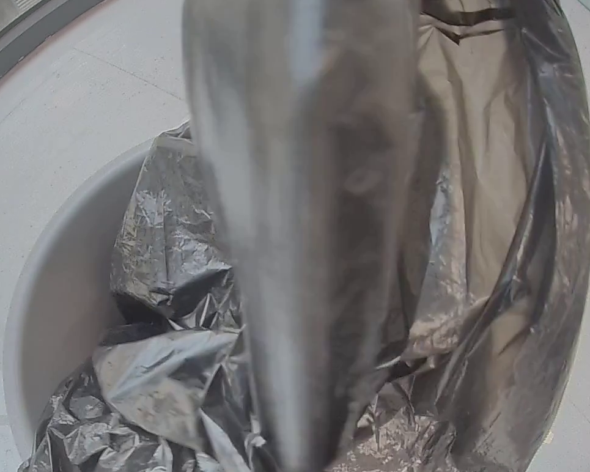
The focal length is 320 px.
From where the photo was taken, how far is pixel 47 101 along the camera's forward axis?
1.461 feet

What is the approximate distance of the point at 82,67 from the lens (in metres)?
0.479

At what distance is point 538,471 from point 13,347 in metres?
0.596

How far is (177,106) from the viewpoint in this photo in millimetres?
455

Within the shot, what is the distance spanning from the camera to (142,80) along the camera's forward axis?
471 millimetres

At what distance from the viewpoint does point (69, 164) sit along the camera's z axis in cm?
40.0

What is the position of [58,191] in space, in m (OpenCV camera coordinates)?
(-0.325, -0.079, 0.382)

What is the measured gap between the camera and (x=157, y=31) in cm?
52.8

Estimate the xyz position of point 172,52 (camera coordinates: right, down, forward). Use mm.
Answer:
(-201, -325, 504)

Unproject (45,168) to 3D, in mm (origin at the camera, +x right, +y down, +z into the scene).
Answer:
(-360, -119, 394)

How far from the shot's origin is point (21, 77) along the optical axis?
47.1 cm

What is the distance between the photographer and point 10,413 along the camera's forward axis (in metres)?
0.094

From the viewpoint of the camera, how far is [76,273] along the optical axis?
144 millimetres
